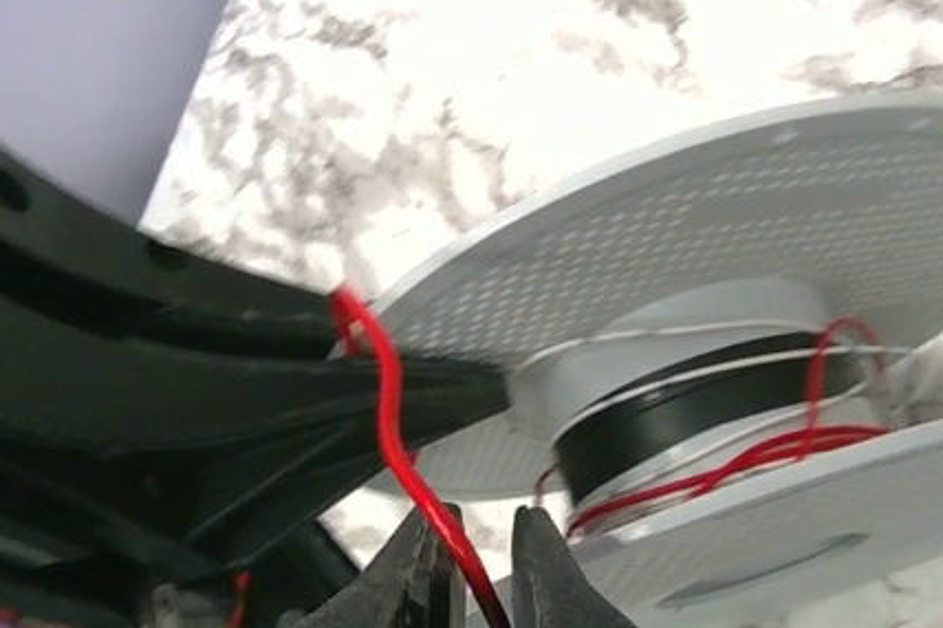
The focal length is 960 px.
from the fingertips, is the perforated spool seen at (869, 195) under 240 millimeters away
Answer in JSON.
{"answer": true}
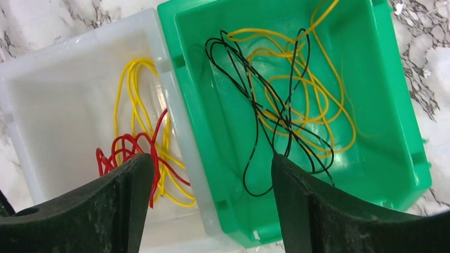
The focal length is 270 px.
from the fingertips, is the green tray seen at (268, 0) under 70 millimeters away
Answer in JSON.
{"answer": false}
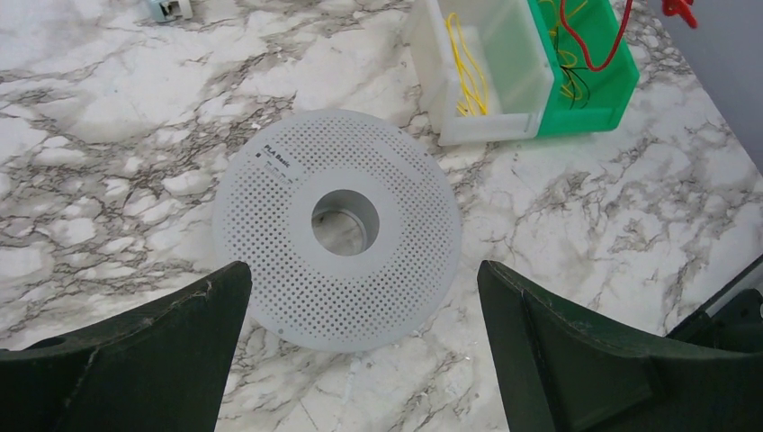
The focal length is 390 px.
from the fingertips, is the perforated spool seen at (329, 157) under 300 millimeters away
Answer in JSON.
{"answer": true}
